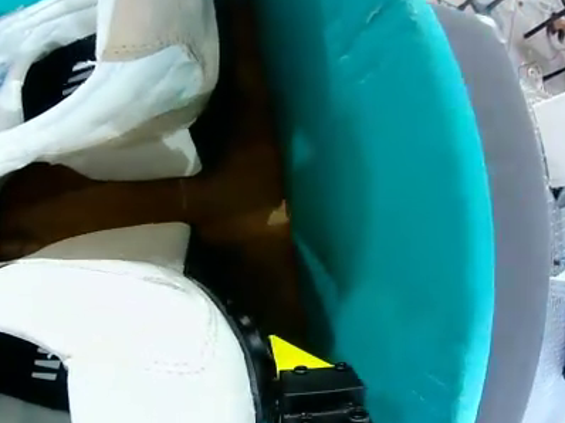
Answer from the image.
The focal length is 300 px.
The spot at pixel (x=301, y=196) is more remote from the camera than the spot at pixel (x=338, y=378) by 6.7 cm.
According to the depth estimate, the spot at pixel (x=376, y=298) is 8.7 cm from the camera.
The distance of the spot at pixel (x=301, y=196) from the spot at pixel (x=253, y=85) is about 8.3 cm.
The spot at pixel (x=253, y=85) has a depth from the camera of 17.8 cm.
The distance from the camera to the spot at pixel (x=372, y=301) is 9.0 cm.
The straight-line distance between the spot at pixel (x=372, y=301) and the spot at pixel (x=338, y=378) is 2.7 cm.
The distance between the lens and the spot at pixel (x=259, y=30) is 17.1 cm.
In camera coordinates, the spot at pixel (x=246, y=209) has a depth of 17.2 cm.
